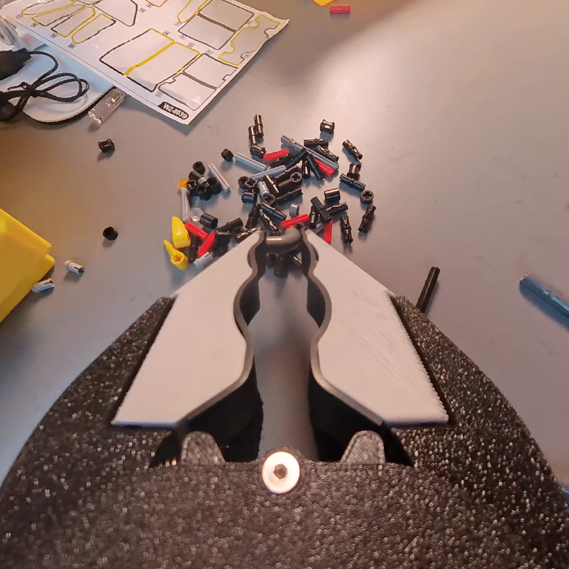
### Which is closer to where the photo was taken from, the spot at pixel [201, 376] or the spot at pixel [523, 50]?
spot at pixel [201, 376]

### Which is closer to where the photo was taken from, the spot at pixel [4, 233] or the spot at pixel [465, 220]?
spot at pixel [4, 233]

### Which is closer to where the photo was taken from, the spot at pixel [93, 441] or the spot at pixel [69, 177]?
spot at pixel [93, 441]

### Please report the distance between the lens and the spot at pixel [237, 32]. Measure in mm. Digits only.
248

